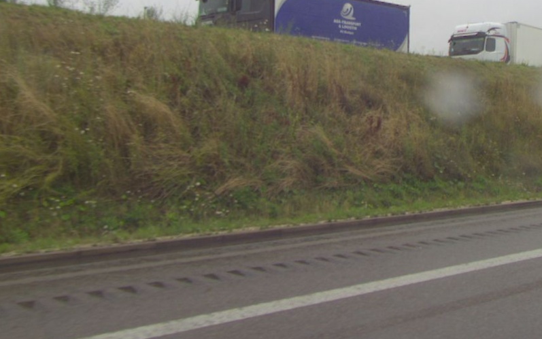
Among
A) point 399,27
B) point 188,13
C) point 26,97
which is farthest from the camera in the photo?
point 399,27

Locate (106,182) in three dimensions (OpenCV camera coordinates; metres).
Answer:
(-2.76, 0.19, 11.68)

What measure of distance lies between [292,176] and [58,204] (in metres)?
4.71

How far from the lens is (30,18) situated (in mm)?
15610

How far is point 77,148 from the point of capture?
1142 cm

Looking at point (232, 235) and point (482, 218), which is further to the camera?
point (482, 218)

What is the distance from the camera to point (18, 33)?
1433cm

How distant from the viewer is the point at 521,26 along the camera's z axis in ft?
121

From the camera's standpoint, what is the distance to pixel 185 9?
64.9 ft

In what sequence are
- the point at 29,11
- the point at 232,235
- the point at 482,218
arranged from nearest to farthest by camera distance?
the point at 232,235
the point at 482,218
the point at 29,11

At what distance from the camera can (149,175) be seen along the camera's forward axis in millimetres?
12118

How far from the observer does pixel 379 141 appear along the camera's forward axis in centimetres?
1631

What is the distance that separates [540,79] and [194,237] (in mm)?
20623

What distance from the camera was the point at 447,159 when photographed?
17.2 m

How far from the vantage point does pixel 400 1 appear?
99.9 ft

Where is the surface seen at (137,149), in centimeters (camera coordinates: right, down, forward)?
(-232, -35, 1206)

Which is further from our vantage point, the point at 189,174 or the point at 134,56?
the point at 134,56

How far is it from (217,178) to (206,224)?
292 cm

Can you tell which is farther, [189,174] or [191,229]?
[189,174]

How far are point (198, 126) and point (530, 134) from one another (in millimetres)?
12738

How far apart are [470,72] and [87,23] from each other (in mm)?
13786

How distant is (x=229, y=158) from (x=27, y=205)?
3.82 metres

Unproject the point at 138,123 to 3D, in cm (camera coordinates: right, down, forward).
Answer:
(-231, -78, 1202)
